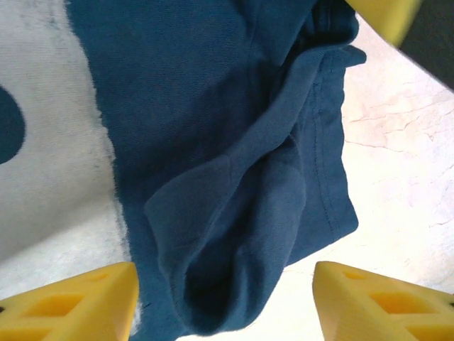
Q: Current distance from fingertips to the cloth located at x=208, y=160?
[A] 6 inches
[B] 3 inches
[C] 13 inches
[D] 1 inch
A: [B]
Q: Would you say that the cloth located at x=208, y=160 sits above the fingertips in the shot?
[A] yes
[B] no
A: [A]
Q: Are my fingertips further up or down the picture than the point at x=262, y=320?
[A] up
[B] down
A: [A]
